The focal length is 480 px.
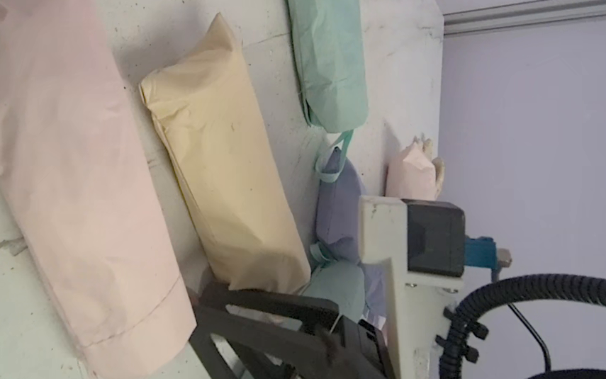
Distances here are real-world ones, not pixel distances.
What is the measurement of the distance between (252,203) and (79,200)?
0.402 feet

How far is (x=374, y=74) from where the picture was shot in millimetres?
595

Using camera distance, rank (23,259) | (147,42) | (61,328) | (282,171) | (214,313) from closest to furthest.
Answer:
(23,259)
(61,328)
(147,42)
(214,313)
(282,171)

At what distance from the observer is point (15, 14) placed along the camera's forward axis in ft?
0.464

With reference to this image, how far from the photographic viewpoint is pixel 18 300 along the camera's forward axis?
195mm

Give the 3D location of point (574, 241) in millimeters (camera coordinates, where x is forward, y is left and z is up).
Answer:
(838, -362, -57)

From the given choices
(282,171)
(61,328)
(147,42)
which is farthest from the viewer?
(282,171)

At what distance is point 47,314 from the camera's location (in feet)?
0.686

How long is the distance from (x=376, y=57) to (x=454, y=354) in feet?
1.248

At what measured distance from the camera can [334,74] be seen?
1.326 feet

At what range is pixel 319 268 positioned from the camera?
448mm

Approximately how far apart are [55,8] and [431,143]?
0.682 m

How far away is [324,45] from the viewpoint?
39.3cm

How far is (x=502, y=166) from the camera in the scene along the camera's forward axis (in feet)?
2.900

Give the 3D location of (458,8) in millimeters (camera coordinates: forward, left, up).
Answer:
(911, -258, 303)

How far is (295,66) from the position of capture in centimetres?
41.8

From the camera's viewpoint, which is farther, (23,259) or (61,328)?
(61,328)

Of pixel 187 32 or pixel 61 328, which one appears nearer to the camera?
pixel 61 328

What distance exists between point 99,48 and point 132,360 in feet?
0.421

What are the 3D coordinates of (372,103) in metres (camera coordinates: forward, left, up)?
(0.591, -0.074, 0.097)

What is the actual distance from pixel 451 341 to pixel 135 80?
0.671 feet

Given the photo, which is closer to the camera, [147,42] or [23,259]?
[23,259]

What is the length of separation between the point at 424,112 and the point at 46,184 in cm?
68.7
